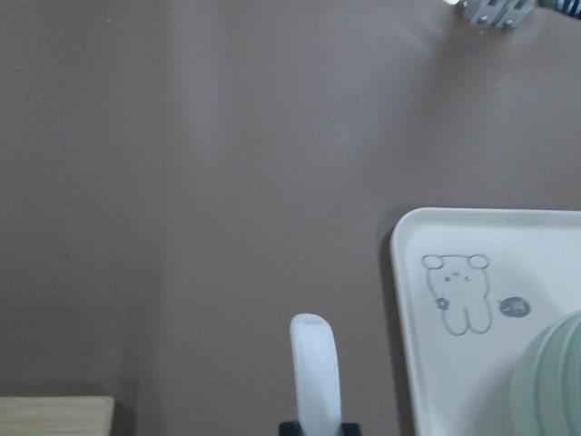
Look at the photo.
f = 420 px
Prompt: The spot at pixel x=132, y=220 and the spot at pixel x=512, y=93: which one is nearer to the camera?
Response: The spot at pixel x=132, y=220 sits closer.

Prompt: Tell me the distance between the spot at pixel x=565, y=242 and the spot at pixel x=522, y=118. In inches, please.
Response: approx 5.2 in

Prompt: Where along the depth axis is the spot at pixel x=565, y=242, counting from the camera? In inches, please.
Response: Depth: 14.7 in.

